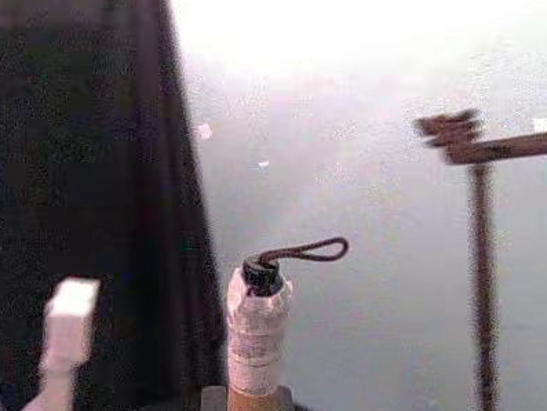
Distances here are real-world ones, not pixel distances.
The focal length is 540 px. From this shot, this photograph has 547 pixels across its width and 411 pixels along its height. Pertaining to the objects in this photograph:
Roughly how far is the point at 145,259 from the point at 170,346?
0.557 ft

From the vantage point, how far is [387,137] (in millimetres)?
633

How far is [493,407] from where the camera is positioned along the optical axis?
0.40 m

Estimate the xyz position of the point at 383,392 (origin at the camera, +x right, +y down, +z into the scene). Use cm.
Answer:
(13.6, 23.2, 67.7)

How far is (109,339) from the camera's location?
93.3cm

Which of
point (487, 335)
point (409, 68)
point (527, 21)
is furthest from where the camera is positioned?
point (409, 68)

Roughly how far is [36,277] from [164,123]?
1.193 feet

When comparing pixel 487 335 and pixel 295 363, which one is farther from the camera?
pixel 295 363

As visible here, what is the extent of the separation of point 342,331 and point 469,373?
0.20 metres

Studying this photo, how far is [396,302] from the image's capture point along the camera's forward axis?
0.65 m

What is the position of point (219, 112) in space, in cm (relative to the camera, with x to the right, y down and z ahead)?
(-9.5, -16.1, 94.6)

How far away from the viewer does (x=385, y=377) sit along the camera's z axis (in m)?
0.67

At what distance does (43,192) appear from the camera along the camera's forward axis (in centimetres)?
88.3

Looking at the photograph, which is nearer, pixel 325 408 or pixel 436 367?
pixel 436 367

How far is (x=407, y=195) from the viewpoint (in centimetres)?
61.8

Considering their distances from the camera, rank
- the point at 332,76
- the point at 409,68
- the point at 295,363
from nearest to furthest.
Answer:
the point at 409,68, the point at 332,76, the point at 295,363

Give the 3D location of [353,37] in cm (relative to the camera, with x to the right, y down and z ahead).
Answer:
(9.3, -19.8, 66.3)

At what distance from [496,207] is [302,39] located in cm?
35.3

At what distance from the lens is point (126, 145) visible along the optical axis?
3.234 ft

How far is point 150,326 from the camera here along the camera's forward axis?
3.231ft

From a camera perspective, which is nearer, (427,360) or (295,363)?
(427,360)

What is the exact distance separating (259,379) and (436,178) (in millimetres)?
497

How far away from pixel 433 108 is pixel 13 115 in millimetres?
660
